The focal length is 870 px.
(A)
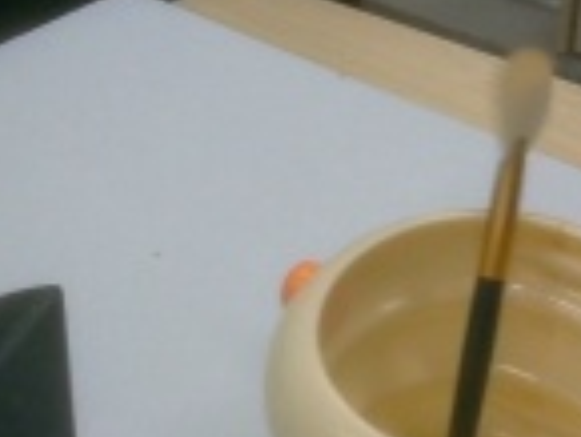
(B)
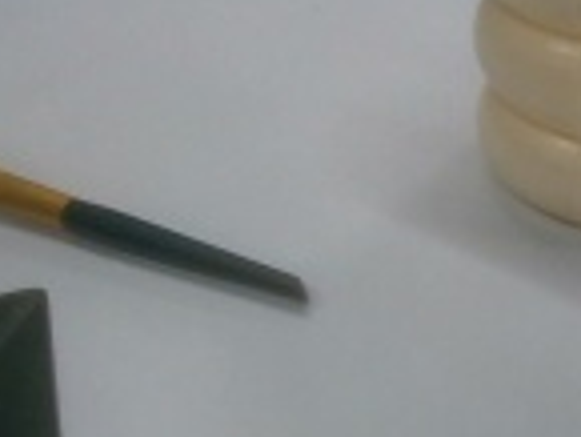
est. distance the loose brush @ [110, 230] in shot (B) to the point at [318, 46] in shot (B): 0.148 m
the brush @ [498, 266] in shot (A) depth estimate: 0.211 m
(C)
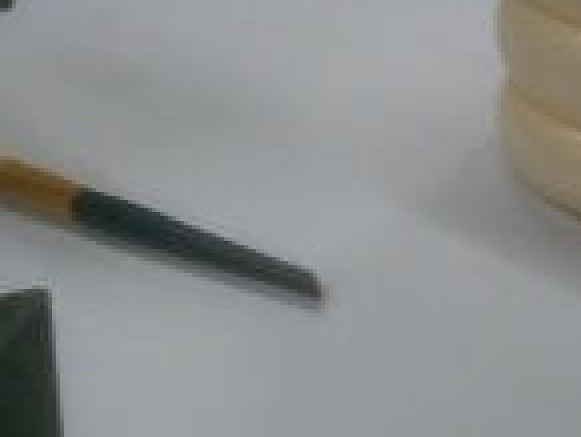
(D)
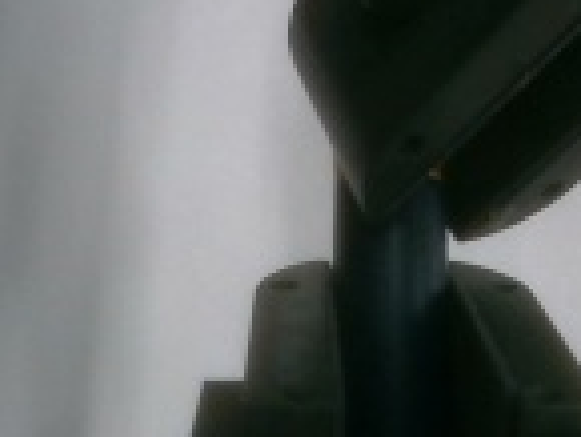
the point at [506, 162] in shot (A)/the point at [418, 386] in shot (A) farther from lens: the point at [418, 386] in shot (A)
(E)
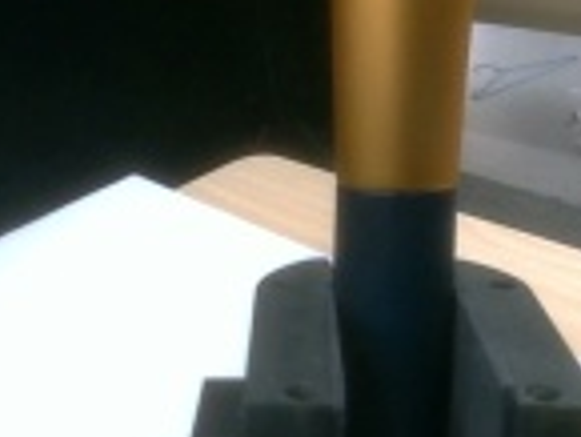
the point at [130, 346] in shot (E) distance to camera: 0.390 m
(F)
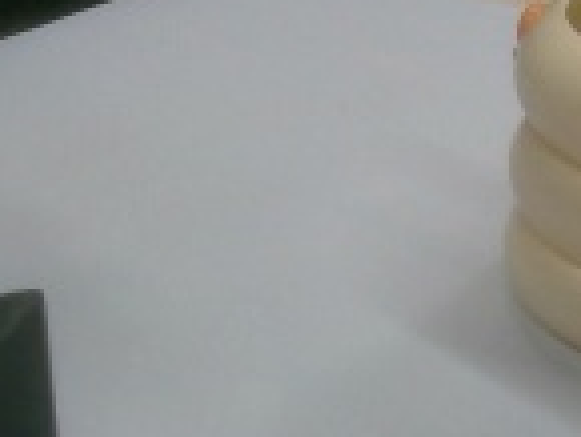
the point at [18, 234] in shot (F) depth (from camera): 0.365 m
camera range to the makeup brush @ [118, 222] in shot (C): 0.300 m
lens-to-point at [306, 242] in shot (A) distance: 0.374 m
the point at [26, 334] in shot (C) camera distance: 0.088 m
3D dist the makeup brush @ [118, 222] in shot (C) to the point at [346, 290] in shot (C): 0.086 m
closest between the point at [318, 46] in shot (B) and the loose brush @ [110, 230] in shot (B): the loose brush @ [110, 230] in shot (B)
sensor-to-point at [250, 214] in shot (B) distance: 0.312 m
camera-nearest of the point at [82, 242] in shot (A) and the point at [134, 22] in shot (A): the point at [82, 242] in shot (A)
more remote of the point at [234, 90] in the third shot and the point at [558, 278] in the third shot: the point at [234, 90] in the third shot
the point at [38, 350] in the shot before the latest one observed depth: 0.398 m
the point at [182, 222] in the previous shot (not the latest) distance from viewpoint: 0.490 m
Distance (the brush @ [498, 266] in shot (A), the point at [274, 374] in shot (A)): 0.061 m
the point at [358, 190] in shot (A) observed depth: 0.400 m
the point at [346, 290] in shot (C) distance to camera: 0.266 m
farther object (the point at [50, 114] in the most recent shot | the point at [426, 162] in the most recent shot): the point at [50, 114] in the most recent shot
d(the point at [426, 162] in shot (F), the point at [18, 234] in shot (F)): 0.178 m
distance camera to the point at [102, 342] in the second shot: 0.272 m
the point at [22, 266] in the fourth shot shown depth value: 0.145 m
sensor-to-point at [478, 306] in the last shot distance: 0.303 m
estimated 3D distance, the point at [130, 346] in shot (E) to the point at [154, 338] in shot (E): 0.011 m
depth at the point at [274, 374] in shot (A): 0.195 m
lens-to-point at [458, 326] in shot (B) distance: 0.253 m
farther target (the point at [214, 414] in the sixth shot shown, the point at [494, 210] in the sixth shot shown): the point at [494, 210] in the sixth shot shown
